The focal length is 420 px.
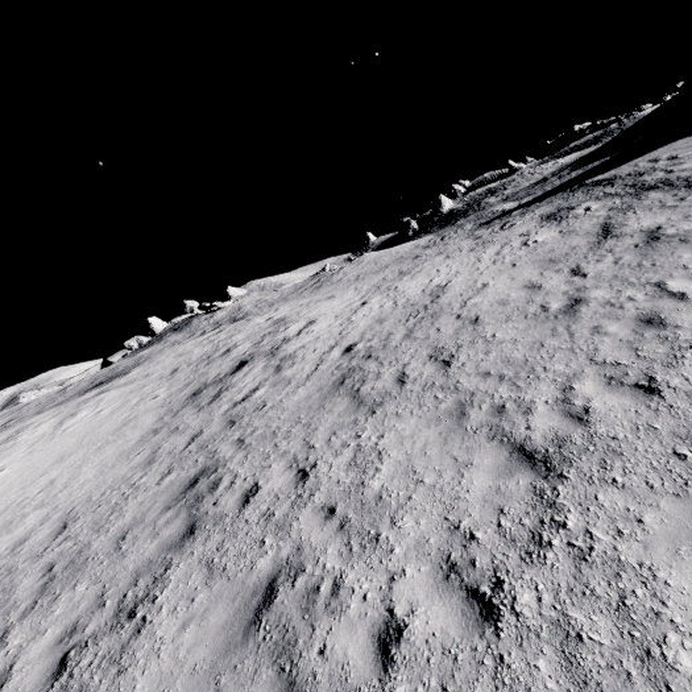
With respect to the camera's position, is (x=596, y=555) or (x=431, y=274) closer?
(x=596, y=555)

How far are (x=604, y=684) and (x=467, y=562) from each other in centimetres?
165

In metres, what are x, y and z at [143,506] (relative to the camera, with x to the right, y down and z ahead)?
(-4.26, 3.37, 9.20)

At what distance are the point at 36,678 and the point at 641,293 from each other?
1236 cm

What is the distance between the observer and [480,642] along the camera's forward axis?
13.6ft

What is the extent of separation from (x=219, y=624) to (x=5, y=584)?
18.6 ft

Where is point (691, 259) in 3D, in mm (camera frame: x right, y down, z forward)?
(7950, -2006, 9360)

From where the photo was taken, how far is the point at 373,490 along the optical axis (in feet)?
22.1

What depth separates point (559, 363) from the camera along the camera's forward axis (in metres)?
7.80

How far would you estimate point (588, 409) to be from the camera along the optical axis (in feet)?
20.9

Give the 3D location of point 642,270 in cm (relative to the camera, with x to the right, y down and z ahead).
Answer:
(715, -182, 985)

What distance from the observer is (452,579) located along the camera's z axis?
15.9 ft

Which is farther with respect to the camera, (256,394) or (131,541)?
(256,394)

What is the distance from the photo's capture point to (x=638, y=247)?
1128 centimetres

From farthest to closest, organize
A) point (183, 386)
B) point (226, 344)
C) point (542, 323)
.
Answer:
1. point (226, 344)
2. point (183, 386)
3. point (542, 323)

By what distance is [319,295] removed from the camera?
2922 cm

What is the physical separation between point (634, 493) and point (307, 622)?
4.09 metres

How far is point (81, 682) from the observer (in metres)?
5.73

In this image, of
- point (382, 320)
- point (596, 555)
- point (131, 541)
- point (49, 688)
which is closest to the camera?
point (596, 555)

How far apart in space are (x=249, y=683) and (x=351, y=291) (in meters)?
20.2

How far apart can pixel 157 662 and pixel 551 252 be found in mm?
14523

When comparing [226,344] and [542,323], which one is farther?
[226,344]

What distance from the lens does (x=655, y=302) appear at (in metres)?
8.32
